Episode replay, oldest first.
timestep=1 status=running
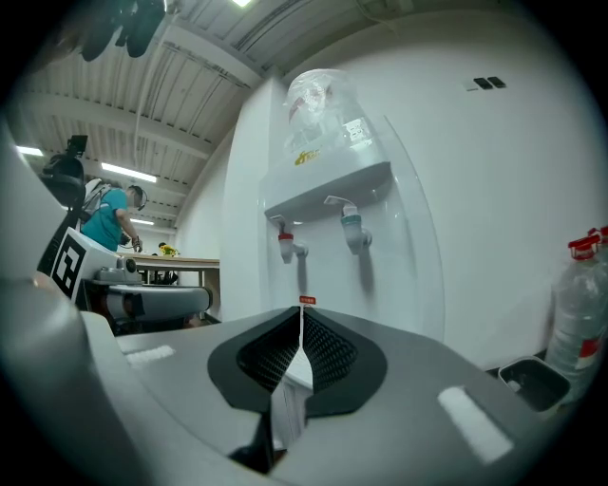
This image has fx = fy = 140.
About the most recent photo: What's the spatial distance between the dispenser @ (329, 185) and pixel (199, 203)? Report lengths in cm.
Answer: 308 cm
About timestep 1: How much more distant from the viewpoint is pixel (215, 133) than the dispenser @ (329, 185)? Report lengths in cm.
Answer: 175 cm
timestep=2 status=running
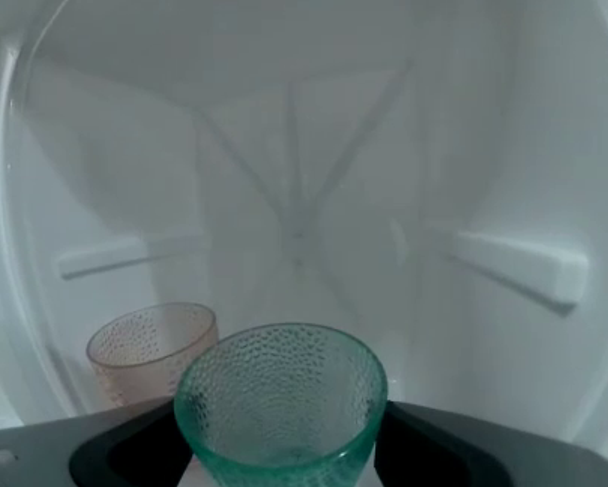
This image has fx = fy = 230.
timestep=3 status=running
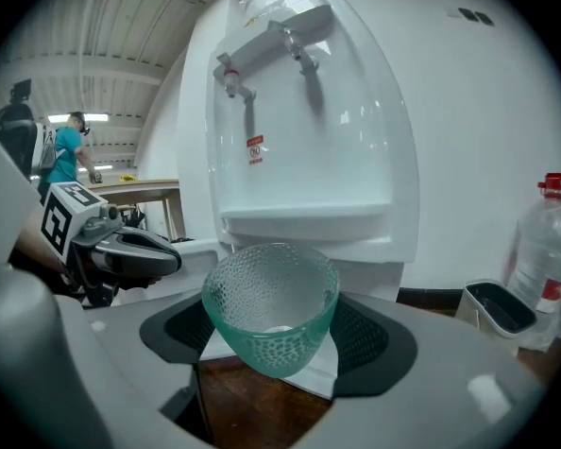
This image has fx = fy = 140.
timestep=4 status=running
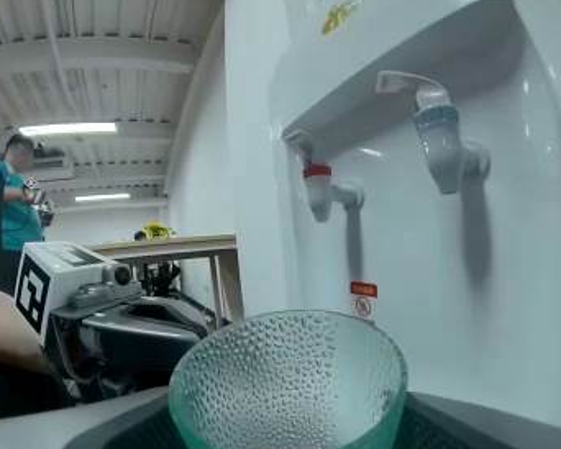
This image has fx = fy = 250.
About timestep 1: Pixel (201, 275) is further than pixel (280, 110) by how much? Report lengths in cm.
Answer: 86 cm
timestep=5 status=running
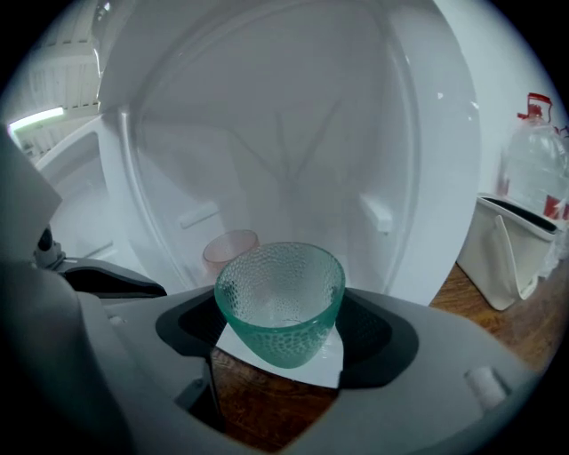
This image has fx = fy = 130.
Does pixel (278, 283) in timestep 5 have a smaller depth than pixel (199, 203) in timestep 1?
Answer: yes
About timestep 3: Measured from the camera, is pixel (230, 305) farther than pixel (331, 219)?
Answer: no
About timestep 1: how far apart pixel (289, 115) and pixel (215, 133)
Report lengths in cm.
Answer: 262 cm
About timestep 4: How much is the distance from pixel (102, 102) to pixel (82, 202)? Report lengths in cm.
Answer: 248 cm
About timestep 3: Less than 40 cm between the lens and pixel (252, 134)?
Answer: yes
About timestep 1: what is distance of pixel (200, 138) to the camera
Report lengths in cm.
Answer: 196 cm
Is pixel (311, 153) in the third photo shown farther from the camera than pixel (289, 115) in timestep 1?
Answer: no
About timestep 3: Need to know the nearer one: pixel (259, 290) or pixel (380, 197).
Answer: pixel (259, 290)
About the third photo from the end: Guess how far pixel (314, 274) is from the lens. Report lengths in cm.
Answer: 9 cm
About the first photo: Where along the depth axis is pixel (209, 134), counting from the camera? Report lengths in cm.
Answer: 195 cm
